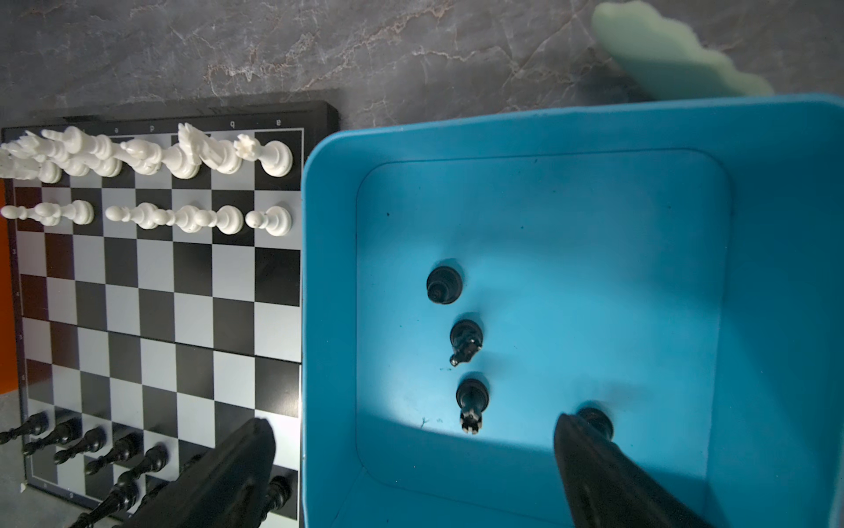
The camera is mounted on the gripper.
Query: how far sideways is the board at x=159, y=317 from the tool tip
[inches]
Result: Left by 6.6 in.
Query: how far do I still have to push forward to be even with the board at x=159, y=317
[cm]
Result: About 10.3 cm.
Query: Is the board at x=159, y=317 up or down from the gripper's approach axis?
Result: Down.
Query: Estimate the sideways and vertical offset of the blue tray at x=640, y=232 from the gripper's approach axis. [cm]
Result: Right by 11.1 cm and up by 3.6 cm.
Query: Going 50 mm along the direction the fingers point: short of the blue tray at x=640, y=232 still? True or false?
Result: True.
